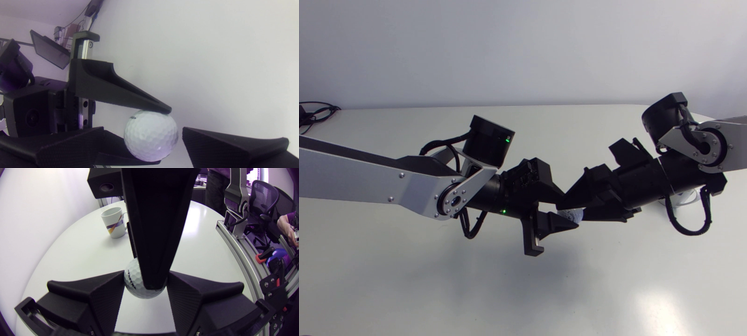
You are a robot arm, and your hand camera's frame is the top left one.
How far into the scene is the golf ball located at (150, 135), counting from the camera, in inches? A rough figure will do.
The camera sees the golf ball located at (150, 135) at a depth of 4 inches.
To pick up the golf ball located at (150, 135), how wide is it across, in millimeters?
The golf ball located at (150, 135) is roughly 41 millimeters across.
